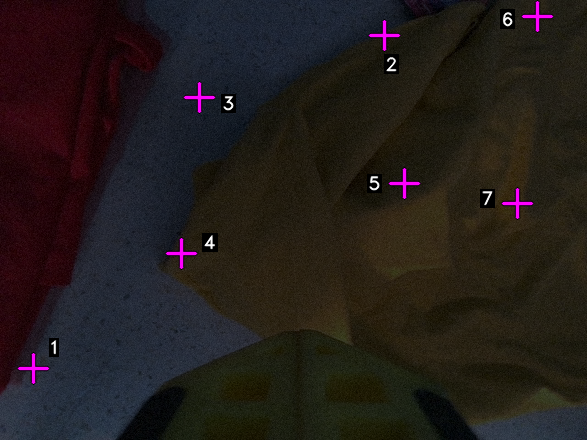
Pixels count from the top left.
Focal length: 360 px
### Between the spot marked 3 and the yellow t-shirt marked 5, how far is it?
The yellow t-shirt marked 5 and the spot marked 3 sit about 14.5 centimetres from each other.

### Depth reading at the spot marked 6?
The distance between the camera and the spot marked 6 comes out to 37.2 centimetres.

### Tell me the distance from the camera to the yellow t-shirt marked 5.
The yellow t-shirt marked 5 appears at a camera distance of 22.9 centimetres.

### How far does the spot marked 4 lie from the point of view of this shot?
Relative to the camera, the spot marked 4 sits at a depth of 20.0 centimetres.

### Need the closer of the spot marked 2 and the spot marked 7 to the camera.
Of the spot marked 2 and the spot marked 7, the camera is closer to the spot marked 2.

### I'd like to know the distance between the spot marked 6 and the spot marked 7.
Measured in 3D, the distance from the spot marked 6 to the spot marked 7 is 20.8 centimetres.

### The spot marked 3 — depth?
Seen from the camera, the spot marked 3 lies at a depth of 23.5 centimetres.

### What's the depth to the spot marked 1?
The distance between the lens and the spot marked 1 is 19.5 centimetres.

